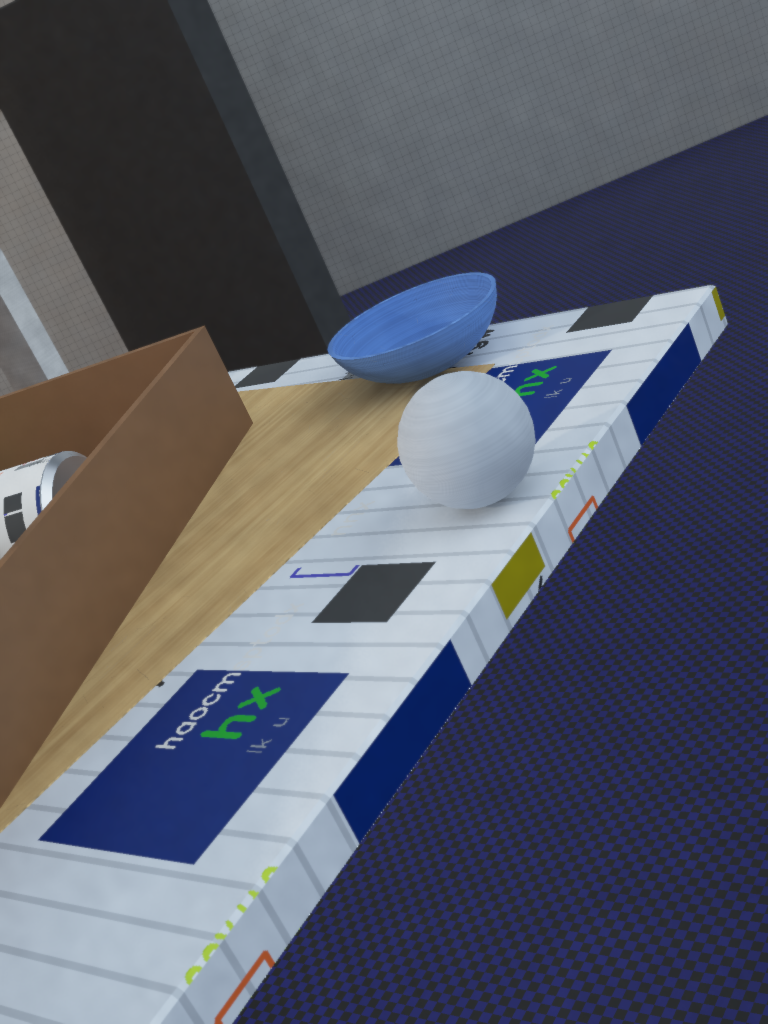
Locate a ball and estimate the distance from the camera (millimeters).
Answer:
(466, 440), 609 millimeters

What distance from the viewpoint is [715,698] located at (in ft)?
4.813

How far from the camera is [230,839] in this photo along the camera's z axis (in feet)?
1.622

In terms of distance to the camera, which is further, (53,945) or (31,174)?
(31,174)

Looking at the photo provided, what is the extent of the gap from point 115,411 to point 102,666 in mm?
292

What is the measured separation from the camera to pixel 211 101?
2.637 m

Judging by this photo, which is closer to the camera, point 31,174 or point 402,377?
point 402,377

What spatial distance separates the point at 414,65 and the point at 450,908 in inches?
98.83

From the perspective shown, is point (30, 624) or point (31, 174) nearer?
point (30, 624)

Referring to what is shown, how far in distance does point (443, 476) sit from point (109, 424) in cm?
37.7

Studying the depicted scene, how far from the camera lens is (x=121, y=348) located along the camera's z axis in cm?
361.4

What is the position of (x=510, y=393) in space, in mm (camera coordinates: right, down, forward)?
(60, -56, 627)

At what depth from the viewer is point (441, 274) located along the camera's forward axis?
3.365 m

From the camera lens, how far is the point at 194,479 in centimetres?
81.1

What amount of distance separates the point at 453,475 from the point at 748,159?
279.8cm

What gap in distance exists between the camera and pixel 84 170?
2927 millimetres

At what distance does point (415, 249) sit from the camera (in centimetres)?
353.5

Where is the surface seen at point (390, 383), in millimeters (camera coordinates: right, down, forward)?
(4, -82, 843)
